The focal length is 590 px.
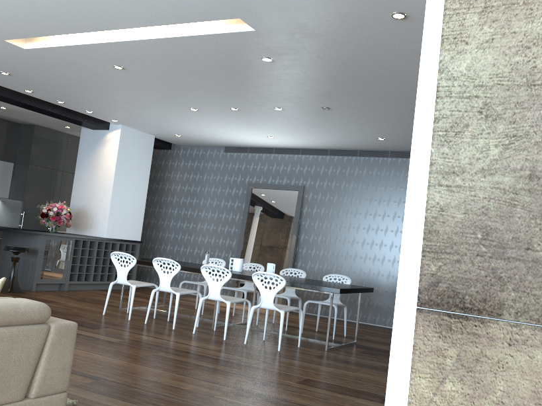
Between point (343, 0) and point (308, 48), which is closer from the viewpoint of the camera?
point (343, 0)

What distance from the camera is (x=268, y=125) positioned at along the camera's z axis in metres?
9.25

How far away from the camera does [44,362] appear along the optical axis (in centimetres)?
309

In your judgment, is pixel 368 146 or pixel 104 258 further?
pixel 104 258

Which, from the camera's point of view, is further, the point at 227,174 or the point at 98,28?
the point at 227,174

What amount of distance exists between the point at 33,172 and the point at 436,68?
10828 millimetres

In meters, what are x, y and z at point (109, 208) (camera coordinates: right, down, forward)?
(-2.88, 0.10, 10.58)

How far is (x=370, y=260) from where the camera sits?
10.0 metres

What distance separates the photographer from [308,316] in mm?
10114

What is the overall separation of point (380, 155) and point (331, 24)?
559 cm

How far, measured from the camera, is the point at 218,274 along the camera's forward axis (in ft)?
22.6

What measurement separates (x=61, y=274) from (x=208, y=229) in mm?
2990

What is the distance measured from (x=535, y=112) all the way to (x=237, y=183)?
10.1 meters

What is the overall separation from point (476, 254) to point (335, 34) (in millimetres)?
3850

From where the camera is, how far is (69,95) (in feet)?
28.8

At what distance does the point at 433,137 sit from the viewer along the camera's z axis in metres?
1.61

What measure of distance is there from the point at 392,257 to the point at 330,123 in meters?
2.74

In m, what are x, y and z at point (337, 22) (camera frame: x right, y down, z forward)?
(0.54, -1.48, 4.76)

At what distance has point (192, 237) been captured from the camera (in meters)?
11.9

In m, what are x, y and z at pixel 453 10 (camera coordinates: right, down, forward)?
(0.51, -0.54, 1.62)

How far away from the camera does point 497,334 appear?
147 cm

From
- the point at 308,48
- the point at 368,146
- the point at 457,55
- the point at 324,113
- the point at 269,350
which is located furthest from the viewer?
the point at 368,146

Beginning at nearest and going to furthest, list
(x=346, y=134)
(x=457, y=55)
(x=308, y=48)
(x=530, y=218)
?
1. (x=530, y=218)
2. (x=457, y=55)
3. (x=308, y=48)
4. (x=346, y=134)
